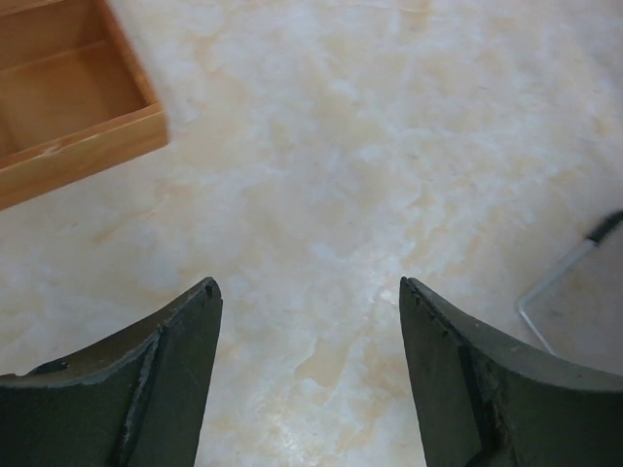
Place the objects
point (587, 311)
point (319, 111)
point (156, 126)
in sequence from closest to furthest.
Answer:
point (156, 126) → point (319, 111) → point (587, 311)

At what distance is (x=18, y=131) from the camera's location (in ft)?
0.869

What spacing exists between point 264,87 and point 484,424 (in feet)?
0.961

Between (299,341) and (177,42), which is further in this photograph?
(177,42)

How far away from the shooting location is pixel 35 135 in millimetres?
267

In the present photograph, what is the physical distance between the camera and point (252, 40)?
0.328 meters

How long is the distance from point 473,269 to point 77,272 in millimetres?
284

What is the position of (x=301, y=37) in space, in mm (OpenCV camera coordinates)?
(-8, -159, 340)

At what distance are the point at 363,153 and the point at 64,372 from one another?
0.287 meters

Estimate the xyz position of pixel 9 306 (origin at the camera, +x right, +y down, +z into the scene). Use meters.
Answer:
(-0.180, 0.044, 0.247)

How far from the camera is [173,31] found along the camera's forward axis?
1.026 ft

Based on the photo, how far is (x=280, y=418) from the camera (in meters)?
0.272

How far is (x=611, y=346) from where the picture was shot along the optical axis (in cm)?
35.1

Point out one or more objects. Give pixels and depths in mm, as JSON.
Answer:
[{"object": "wooden tray", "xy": [26, 165], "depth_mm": 225}]

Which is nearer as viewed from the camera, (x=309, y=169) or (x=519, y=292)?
(x=309, y=169)

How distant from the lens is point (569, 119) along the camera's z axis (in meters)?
0.394

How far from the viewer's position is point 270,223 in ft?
0.980

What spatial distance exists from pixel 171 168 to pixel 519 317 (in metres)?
0.288
